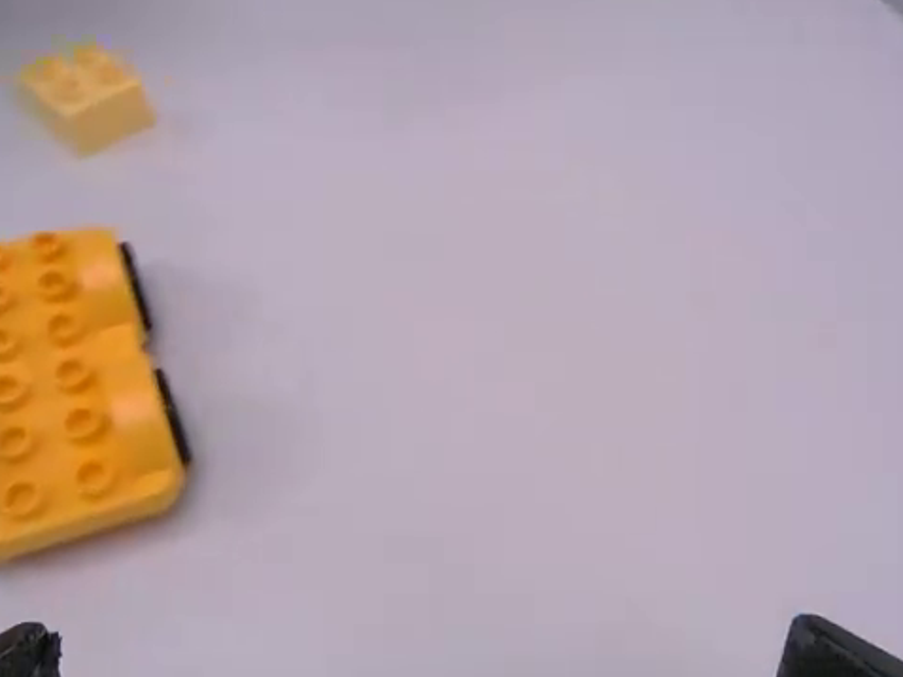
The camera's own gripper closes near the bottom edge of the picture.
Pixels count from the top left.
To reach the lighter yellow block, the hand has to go left.
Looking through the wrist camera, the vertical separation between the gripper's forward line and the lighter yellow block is 5 cm up.
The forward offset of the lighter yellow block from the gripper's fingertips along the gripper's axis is 20 cm.
